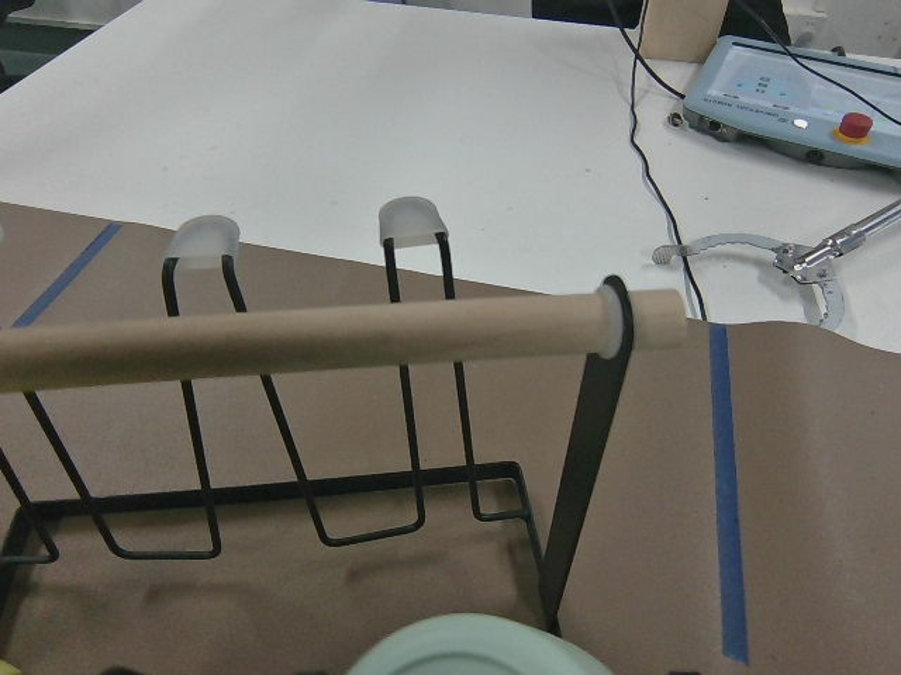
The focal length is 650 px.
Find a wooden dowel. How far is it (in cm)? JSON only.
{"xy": [189, 348], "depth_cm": 13.9}
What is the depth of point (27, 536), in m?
0.293
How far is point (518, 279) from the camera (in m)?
0.576
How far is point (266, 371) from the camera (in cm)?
14.3
